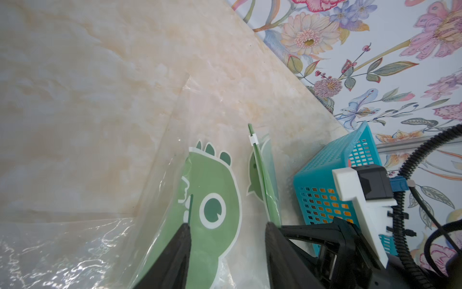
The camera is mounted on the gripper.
What's the along-axis gap between the gripper tips and the limp bag seen at (196, 190)? (Unit: millimeters) No need to be exact.
roughly 104 mm
Which direction, left or right, aligns the end effector with the limp bag seen at (196, 190)?
left
In order to align with the basket seen at (329, 207), should the arm translate left or right?
right
